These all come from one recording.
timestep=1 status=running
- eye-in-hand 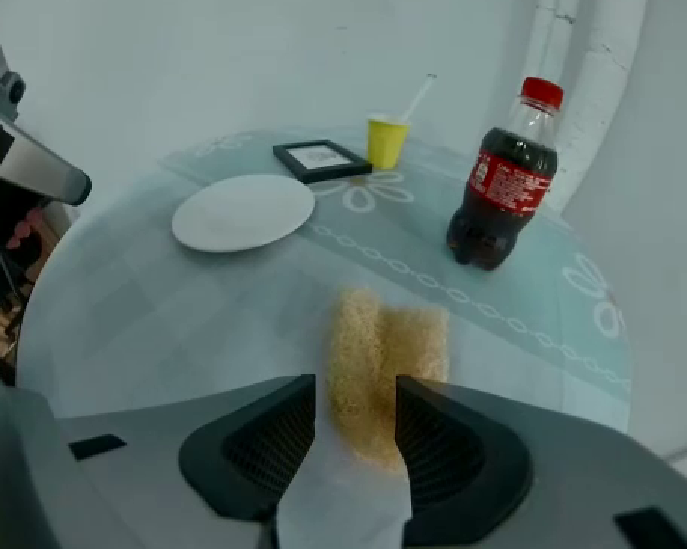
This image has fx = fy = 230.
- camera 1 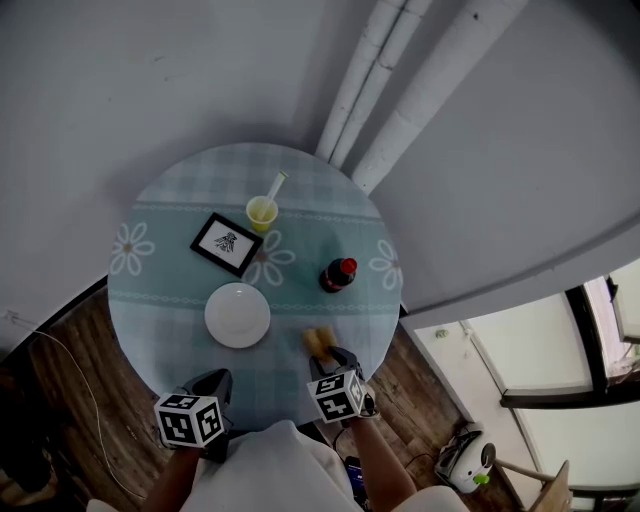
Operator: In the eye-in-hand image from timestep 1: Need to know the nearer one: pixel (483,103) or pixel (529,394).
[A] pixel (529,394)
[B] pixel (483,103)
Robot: A
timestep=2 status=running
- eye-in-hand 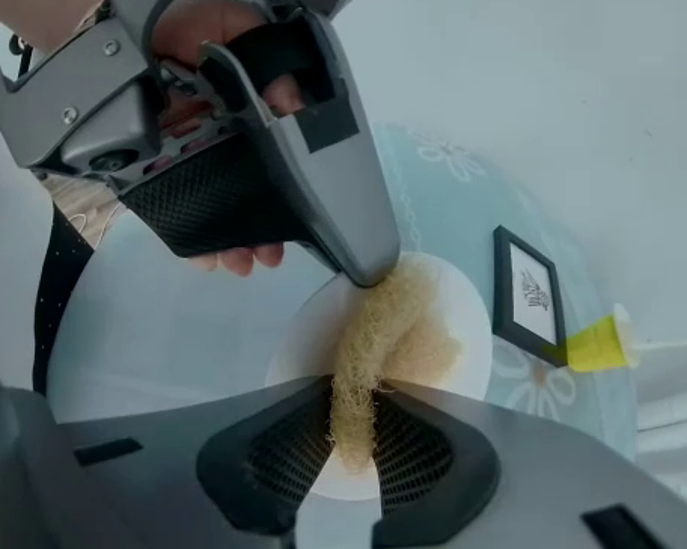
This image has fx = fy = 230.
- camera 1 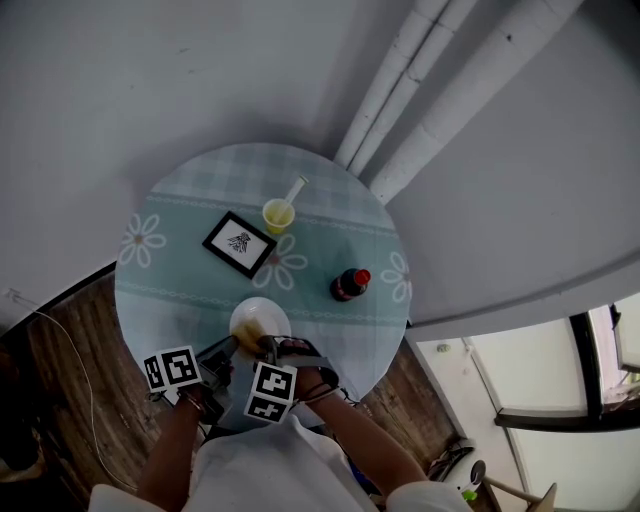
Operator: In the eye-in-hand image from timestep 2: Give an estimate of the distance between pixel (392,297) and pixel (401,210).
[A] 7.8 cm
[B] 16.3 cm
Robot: B
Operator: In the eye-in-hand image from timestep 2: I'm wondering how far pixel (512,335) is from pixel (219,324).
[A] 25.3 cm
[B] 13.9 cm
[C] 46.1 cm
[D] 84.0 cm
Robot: A
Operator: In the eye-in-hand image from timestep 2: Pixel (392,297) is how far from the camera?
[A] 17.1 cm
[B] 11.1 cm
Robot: B
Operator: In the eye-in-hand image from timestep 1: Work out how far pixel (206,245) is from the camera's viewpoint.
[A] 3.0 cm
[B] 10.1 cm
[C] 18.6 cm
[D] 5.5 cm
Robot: C
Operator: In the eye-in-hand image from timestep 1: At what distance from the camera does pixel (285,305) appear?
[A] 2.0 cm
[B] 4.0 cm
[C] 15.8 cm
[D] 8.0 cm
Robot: C
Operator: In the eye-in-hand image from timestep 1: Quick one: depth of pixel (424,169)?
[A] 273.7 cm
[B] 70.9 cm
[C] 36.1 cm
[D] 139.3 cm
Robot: C
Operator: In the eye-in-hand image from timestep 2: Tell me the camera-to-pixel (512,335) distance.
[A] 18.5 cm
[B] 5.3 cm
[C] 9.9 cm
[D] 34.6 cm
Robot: A
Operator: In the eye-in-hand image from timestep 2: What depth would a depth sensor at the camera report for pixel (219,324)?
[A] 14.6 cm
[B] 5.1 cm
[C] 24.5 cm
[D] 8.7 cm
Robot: A
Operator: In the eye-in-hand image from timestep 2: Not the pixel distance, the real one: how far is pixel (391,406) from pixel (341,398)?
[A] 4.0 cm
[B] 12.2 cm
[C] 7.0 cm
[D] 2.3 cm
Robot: D
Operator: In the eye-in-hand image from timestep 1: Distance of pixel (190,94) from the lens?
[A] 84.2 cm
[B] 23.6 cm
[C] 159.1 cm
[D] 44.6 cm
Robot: D
